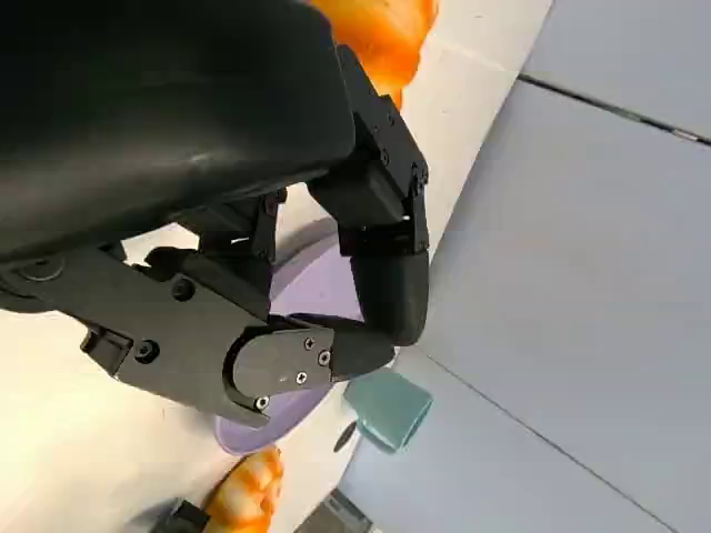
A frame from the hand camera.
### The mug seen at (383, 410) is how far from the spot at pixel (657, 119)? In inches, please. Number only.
16.7

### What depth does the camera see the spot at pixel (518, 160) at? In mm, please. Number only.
526

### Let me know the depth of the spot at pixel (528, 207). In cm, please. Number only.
52.9

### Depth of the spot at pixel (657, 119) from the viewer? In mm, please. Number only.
445

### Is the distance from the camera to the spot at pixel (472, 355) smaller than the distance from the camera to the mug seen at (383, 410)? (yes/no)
no

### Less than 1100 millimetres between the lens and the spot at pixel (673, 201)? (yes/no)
yes

